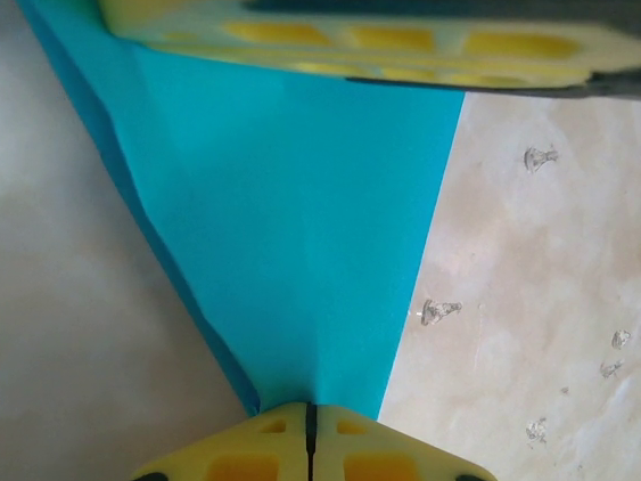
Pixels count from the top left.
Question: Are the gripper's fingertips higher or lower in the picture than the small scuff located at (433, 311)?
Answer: In the picture, the gripper's fingertips appear lower than the small scuff located at (433, 311).

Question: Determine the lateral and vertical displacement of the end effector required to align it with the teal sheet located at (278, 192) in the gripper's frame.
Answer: About 0 inches left and 2 inches up.

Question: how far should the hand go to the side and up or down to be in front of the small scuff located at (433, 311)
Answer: Move 1 inch right and 1 inch up to align with the small scuff located at (433, 311).

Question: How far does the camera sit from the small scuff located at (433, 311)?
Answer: Around 4 inches.

